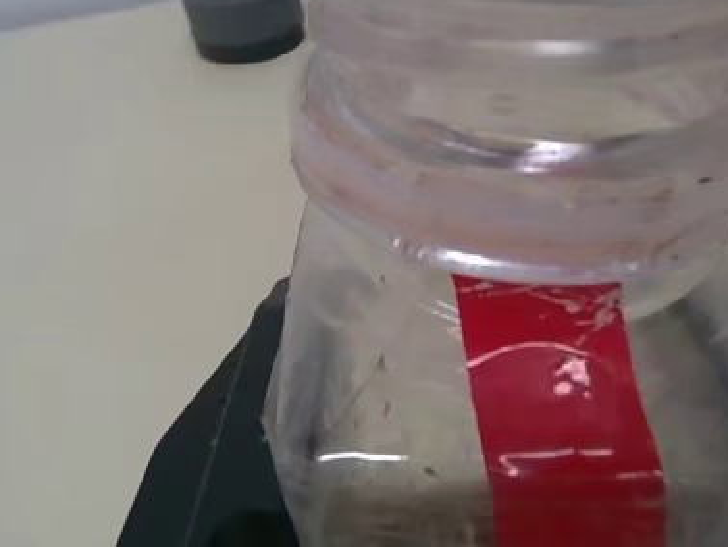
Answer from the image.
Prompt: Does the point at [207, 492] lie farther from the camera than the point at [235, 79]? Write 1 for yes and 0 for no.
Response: 0

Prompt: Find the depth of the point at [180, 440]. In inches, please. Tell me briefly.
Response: It's about 2.8 inches away.

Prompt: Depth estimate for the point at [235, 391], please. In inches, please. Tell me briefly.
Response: Its depth is about 2.9 inches.

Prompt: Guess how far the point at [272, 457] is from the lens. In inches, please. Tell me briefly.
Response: 2.6 inches from the camera.

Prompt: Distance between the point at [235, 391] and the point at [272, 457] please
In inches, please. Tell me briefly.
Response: It's about 0.4 inches.

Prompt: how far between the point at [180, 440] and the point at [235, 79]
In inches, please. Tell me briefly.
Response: Straight line: 14.9 inches.

